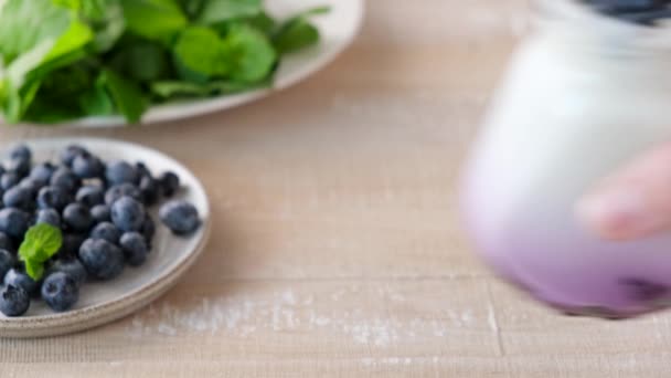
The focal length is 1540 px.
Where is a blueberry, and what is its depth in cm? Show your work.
Location: (102, 259)
Edges: (82, 245), (121, 271)
Apparent size = sqrt((121 - 82)^2 + (271 - 245)^2) = 47 px
Physical size: about 1.6 cm
Distance from the camera = focal length * physical size / apparent size = 1540 * 1.6 / 47 = 52.4 cm
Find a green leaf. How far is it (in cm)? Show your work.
Location: (200, 88)
Edges: (151, 90), (268, 85)
Apparent size = sqrt((268 - 151)^2 + (90 - 85)^2) = 117 px
Physical size: about 4.7 cm
Distance from the camera = focal length * physical size / apparent size = 1540 * 4.7 / 117 = 61.9 cm
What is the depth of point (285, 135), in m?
0.625
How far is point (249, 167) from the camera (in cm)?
60.1
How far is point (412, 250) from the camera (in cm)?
54.7
